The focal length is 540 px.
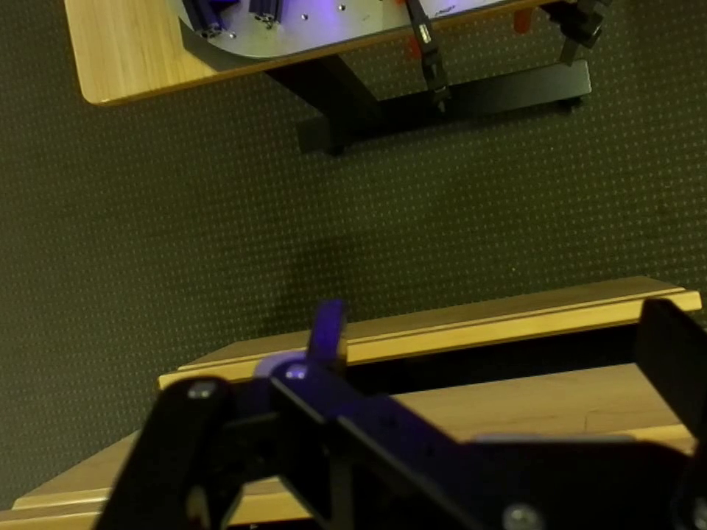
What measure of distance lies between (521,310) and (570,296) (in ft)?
0.279

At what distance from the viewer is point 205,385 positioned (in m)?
0.109

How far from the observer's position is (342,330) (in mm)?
140

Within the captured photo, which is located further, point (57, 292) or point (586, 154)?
point (57, 292)

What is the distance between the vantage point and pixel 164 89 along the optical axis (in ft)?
2.038

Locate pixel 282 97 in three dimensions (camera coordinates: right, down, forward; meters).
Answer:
(-0.177, -0.423, 1.381)

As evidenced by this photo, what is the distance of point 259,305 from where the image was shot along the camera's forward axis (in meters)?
1.429

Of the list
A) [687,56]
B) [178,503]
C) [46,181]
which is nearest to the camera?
[178,503]

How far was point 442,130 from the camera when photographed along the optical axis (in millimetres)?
1296

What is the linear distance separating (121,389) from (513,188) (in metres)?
1.176

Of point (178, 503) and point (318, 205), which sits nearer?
point (178, 503)

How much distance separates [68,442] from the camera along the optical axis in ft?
5.180

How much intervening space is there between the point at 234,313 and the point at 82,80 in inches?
34.47

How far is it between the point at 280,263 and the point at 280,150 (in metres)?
0.287

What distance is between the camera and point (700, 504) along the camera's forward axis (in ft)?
0.222

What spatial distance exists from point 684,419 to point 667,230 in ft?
4.104

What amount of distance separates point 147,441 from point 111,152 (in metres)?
1.580

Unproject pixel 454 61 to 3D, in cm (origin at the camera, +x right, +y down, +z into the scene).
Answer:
(23.6, -47.8, 125.4)

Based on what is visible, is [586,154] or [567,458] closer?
[567,458]

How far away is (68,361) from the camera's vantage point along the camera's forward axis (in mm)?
1570

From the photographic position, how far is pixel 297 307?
4.613 ft

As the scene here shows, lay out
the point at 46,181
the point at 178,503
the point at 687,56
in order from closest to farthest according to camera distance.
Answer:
the point at 178,503 < the point at 687,56 < the point at 46,181

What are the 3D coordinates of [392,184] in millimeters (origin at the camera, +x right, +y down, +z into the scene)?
(97, -200, 1332)
